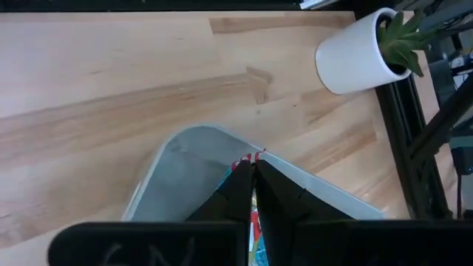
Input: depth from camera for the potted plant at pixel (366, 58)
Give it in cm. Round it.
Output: Approx. 24 centimetres.
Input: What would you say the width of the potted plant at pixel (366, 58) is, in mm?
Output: Approx. 71 millimetres.
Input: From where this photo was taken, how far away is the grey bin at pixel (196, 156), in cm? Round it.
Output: Approx. 20 centimetres.
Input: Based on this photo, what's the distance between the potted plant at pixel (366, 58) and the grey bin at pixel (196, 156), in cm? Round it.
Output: Approx. 19 centimetres.
